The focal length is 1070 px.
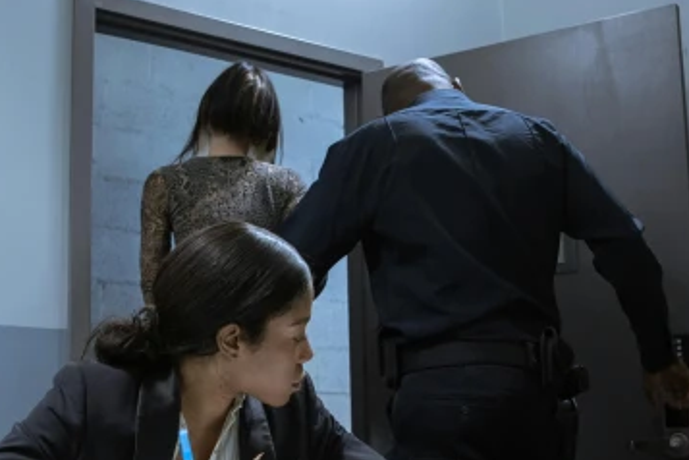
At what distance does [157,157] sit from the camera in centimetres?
449

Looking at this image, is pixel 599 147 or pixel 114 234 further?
pixel 114 234

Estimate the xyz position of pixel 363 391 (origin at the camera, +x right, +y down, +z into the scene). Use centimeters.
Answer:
(6, 49, 328)

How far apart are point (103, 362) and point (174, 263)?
0.62 feet

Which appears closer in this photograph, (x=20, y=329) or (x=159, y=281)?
(x=159, y=281)

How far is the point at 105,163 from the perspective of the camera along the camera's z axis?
4.34m

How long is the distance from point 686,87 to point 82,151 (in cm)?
171

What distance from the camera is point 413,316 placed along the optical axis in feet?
7.95

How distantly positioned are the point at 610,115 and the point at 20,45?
5.22 feet

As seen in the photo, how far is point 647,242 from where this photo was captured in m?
2.94

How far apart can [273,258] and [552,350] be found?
3.12ft

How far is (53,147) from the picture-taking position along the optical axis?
2.78 m

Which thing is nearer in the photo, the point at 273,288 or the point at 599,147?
the point at 273,288

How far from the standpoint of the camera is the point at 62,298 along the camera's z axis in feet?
8.91

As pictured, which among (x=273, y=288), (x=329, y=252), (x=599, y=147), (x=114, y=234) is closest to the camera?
(x=273, y=288)

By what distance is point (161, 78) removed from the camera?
4564mm

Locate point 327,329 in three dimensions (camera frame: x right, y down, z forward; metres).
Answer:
(-0.08, 0.45, 4.89)

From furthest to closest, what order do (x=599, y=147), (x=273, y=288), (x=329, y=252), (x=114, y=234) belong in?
(x=114, y=234)
(x=599, y=147)
(x=329, y=252)
(x=273, y=288)

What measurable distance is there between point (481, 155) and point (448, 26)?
1384mm

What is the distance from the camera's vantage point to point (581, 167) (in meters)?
2.63

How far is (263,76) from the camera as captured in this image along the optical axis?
294 cm

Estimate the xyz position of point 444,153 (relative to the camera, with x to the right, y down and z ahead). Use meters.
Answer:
(0.22, -0.17, 2.49)

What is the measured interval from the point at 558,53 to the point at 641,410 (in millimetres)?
1018
